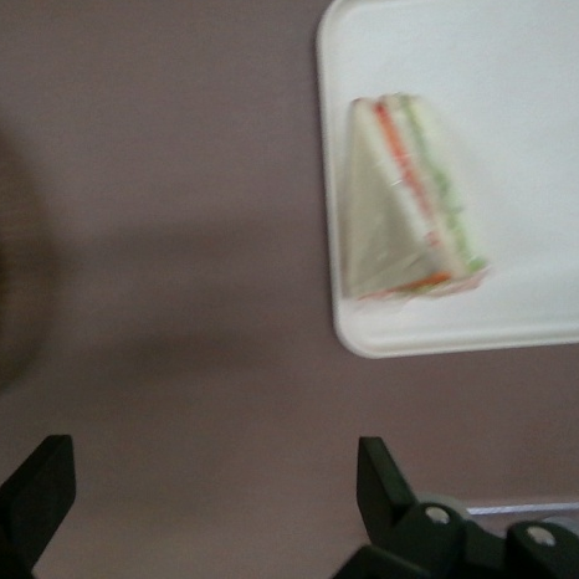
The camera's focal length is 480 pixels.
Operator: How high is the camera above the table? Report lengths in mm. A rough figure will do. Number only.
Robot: 367
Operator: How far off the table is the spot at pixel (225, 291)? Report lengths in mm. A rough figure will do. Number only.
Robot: 0
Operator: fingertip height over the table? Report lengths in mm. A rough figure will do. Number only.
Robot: 226
